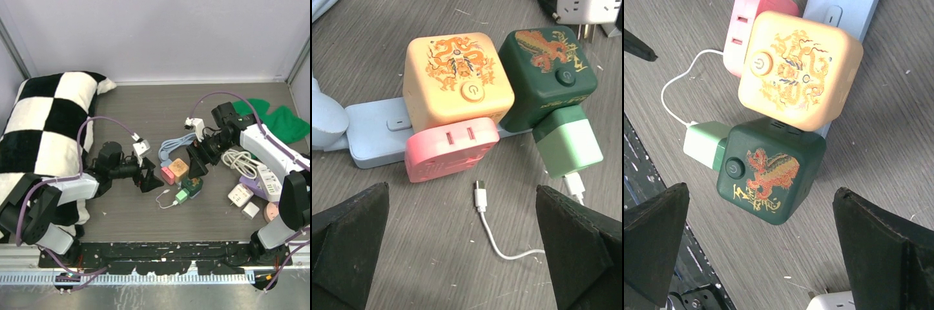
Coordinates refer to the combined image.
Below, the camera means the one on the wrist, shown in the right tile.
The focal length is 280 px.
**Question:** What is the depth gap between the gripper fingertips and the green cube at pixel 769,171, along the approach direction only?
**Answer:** Around 2.5 cm to go.

